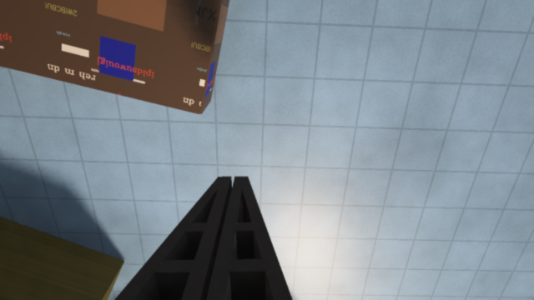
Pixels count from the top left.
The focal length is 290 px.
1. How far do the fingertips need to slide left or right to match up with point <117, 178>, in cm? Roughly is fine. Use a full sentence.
Relative to the jaws, the side-to-side position of point <117, 178> is 8 cm to the left.
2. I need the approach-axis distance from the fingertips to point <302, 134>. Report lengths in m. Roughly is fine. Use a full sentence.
Along the gripper's pointing direction, point <302, 134> lies ahead of the fingertips by 0.08 m.
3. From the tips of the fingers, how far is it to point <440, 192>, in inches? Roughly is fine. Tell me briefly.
The separation between the fingertips and point <440, 192> measures 6 in.
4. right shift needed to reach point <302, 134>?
Yes
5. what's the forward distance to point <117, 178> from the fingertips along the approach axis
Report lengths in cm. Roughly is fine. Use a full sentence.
Projected onto the approach axis, the distance from the fingertips to point <117, 178> comes to 8 cm.
